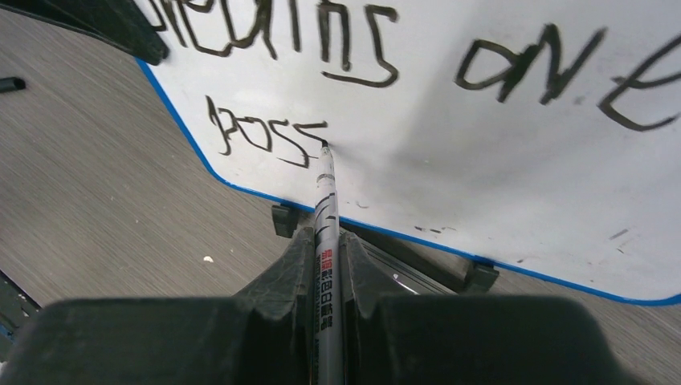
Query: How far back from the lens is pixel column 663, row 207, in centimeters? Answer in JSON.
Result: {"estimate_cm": 14.0}
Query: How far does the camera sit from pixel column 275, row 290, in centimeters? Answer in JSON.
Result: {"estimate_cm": 8.3}
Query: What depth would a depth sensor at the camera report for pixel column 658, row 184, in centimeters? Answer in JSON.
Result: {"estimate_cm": 13.1}
